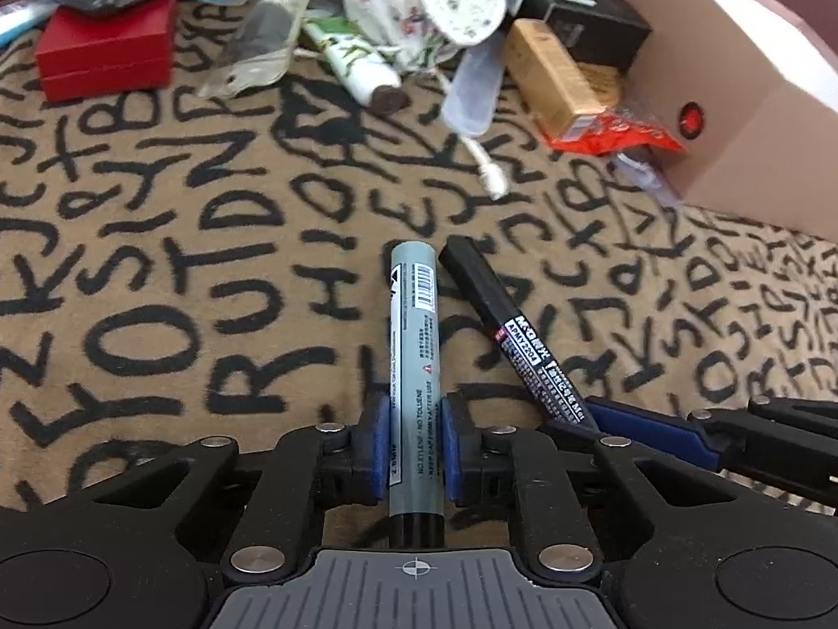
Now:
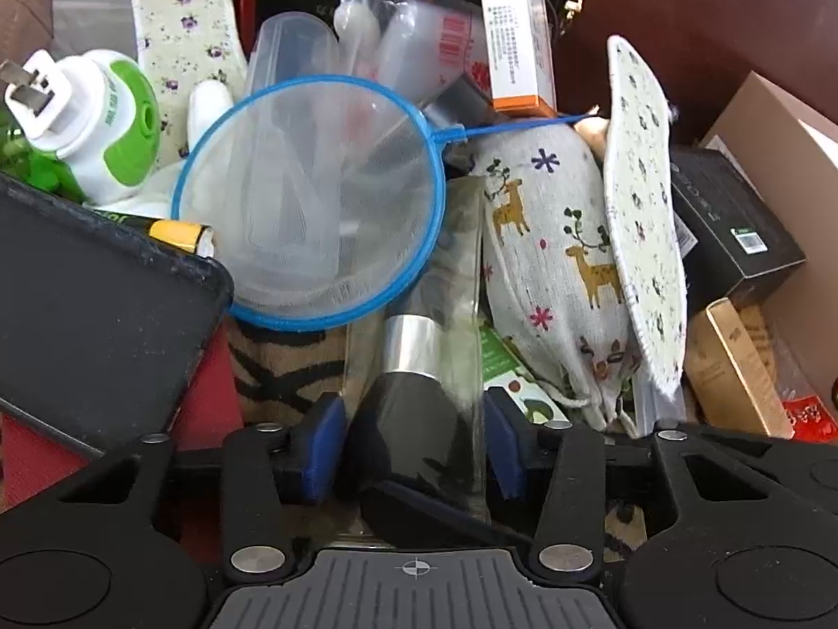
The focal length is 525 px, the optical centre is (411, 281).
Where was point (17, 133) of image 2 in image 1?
out of view
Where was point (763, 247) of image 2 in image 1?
[590, 2]
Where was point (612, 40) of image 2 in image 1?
out of view
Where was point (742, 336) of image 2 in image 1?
[553, 42]
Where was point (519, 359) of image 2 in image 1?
[359, 31]
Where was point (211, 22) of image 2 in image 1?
out of view
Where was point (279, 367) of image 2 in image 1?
[210, 27]
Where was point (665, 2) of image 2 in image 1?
out of view
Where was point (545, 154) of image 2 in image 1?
out of view
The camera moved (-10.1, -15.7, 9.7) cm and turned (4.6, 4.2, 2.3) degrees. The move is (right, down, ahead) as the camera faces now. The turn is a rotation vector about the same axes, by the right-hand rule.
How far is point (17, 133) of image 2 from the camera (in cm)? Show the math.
Same point in image 1: out of view, so can't triangulate
Estimated depth ≈ 15.3 cm
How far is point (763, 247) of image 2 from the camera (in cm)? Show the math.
Same point in image 1: (590, 2)
Lens distortion: too large to triangulate
Estimated depth ≈ 24.7 cm
